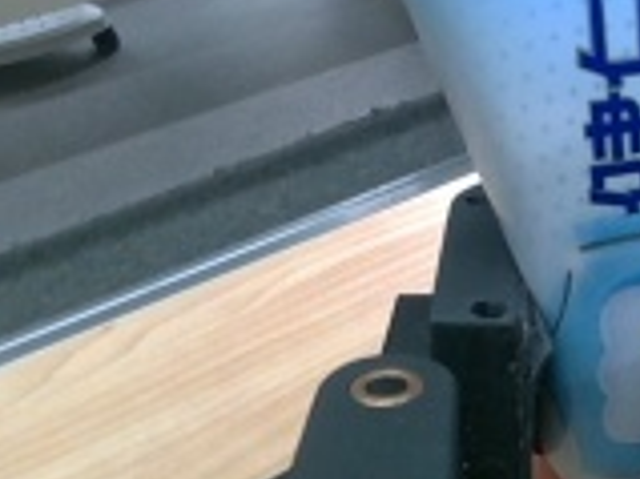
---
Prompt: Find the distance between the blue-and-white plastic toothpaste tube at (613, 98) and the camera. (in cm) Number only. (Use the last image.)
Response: 7.4

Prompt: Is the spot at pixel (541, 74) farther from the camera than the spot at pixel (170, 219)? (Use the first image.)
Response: Nope

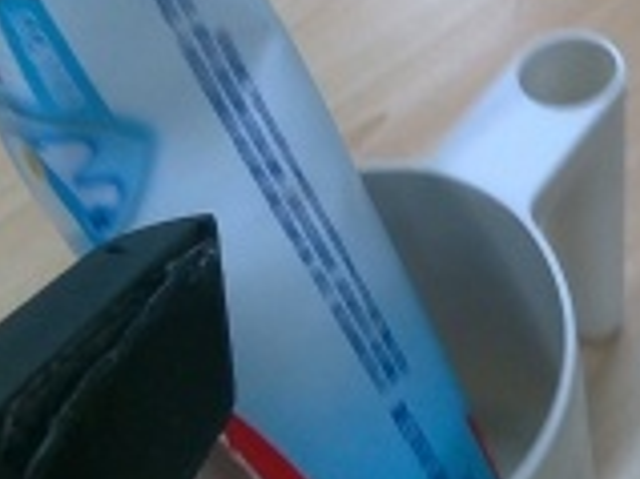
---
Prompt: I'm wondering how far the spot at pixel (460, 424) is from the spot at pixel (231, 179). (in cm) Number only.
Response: 6.4

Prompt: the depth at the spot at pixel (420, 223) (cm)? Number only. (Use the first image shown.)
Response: 47.4

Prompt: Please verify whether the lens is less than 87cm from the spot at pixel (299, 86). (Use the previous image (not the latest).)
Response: Nope

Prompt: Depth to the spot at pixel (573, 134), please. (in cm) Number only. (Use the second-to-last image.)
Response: 7.6

